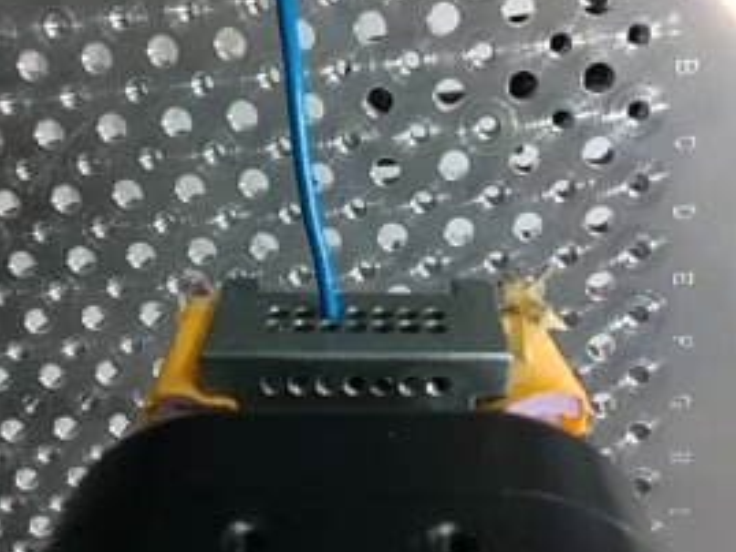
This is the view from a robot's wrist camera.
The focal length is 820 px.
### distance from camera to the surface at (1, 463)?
292 mm

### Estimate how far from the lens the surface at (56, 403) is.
281 mm

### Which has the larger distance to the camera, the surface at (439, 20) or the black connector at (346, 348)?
the surface at (439, 20)

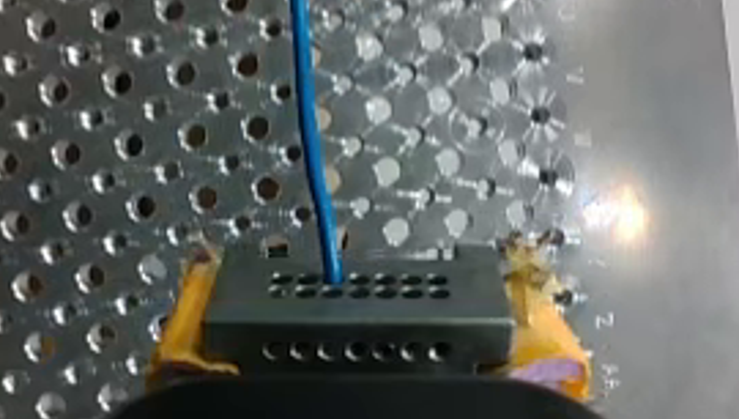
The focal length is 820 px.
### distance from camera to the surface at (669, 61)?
281 mm

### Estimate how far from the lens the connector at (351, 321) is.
107 mm

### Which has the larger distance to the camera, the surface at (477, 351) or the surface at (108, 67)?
the surface at (108, 67)

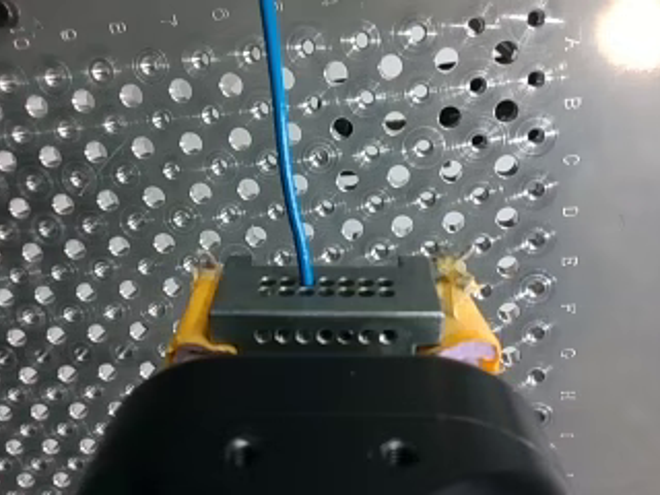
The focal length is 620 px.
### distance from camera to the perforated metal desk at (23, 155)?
258 mm

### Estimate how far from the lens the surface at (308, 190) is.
267 mm

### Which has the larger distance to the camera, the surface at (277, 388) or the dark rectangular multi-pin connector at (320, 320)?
the dark rectangular multi-pin connector at (320, 320)

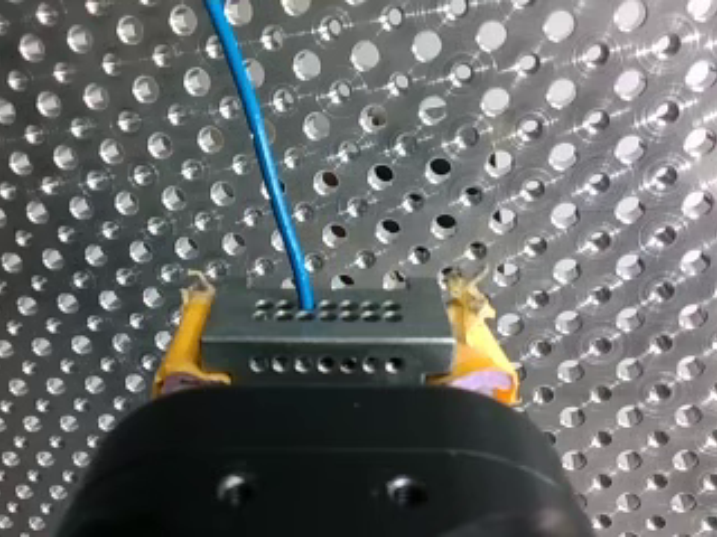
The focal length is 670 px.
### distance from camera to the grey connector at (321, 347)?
108 mm

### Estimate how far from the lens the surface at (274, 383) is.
111 mm

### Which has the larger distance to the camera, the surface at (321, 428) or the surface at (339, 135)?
the surface at (339, 135)

